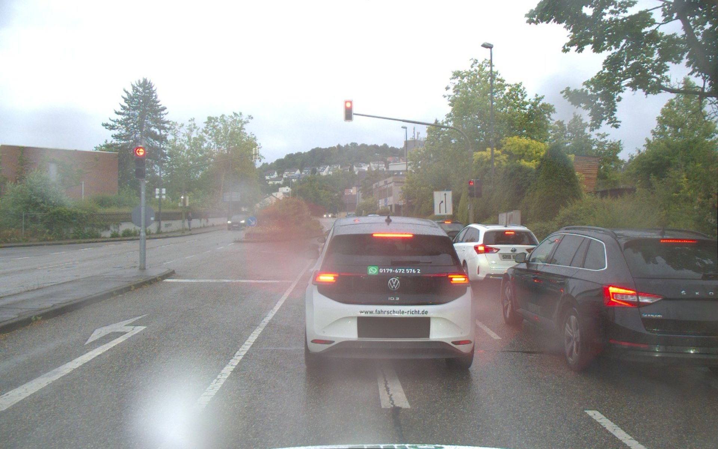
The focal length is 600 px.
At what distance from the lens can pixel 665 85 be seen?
1519 centimetres

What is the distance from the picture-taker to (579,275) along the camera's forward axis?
255 inches

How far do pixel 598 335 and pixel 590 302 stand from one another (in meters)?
0.36

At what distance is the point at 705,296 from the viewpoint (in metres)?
5.44

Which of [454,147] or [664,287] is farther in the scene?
[454,147]

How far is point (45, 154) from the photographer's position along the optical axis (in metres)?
74.1

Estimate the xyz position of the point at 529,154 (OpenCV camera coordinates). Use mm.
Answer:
(14102, -5418, 51766)

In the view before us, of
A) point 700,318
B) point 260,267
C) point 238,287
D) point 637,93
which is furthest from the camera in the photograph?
point 260,267

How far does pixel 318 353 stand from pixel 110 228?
139 ft

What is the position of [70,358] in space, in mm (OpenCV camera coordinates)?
(-3244, 1446, 6661)

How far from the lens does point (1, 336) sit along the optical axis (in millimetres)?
7603

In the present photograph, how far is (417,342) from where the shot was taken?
5.68 metres

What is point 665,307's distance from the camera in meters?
5.47

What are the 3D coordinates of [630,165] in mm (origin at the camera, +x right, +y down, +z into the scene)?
(11018, -2204, 25077)

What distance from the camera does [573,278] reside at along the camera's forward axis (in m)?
6.57

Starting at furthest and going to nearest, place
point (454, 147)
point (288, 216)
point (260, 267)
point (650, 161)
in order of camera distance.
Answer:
point (454, 147) > point (288, 216) > point (650, 161) > point (260, 267)

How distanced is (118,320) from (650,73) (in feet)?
44.5

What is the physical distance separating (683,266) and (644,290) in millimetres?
399

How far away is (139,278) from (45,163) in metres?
69.3

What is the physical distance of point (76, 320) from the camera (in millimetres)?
9039

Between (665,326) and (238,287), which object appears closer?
(665,326)

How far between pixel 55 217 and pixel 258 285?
1254 inches

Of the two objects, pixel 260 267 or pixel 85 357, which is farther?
pixel 260 267
